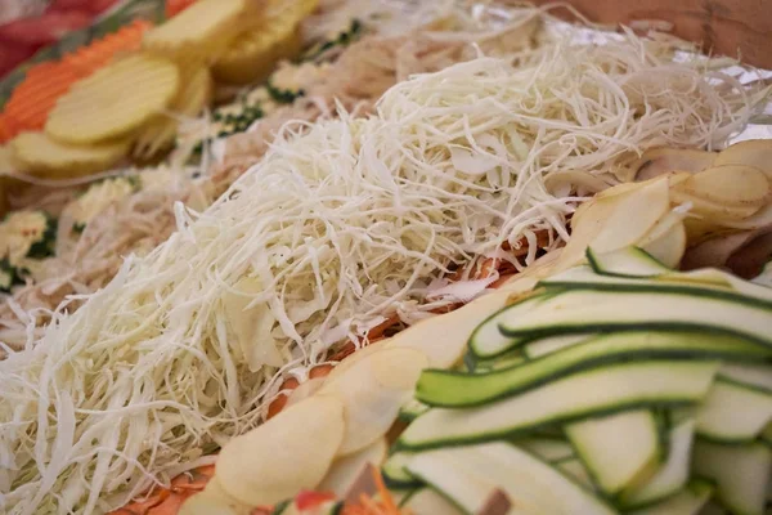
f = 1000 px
The sliced zucchini with green skin at (580,362) is how far from the camera in cm? Answer: 41.5
